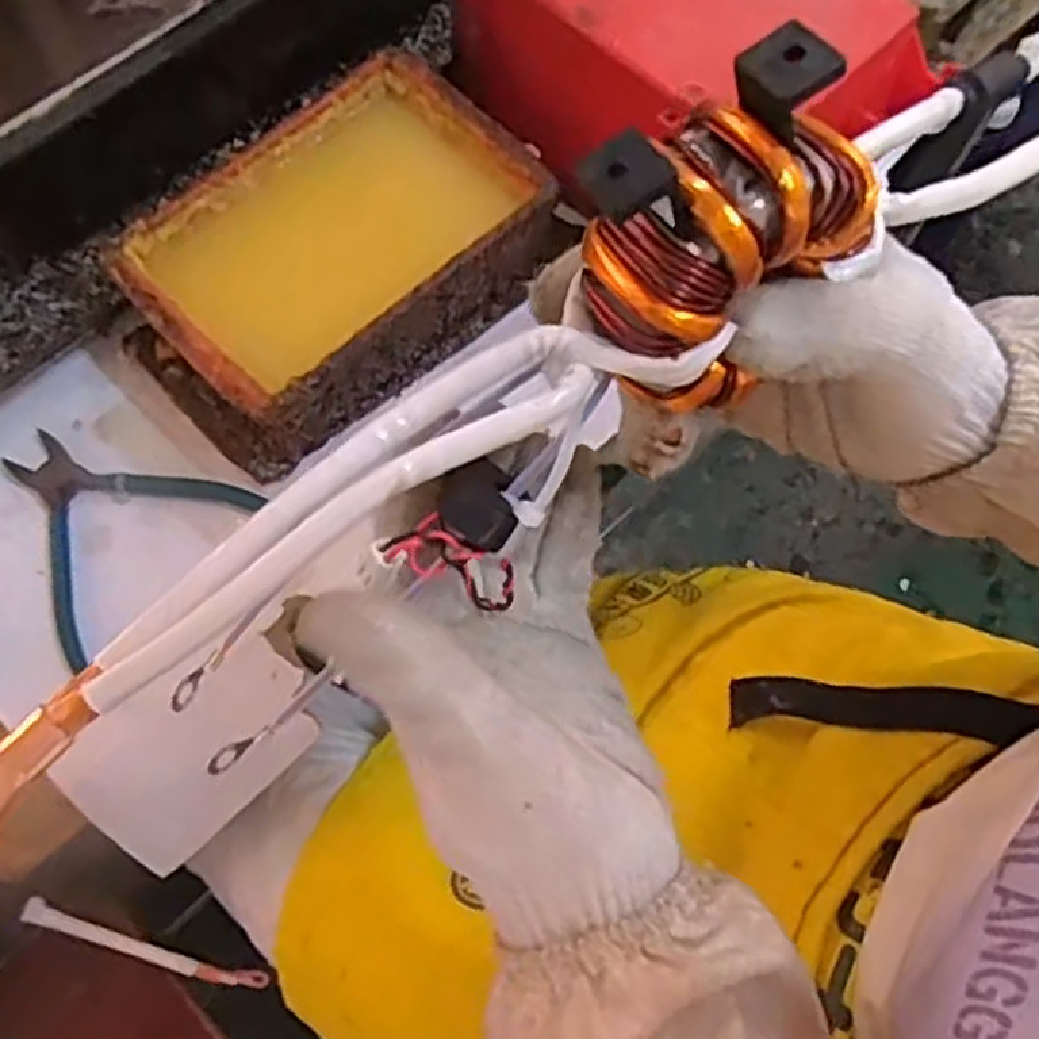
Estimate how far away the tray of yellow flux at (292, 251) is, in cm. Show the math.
Edges: (163, 388), (509, 134)
True size ≈ 23.0 cm
Size in pixels = √((509 - 163)² + (388 - 134)²) = 429 px
Focal length ≈ 990 px
Distance = focal length × true size / size in pixels = 990 × 23.0 / 429 = 53.1 cm
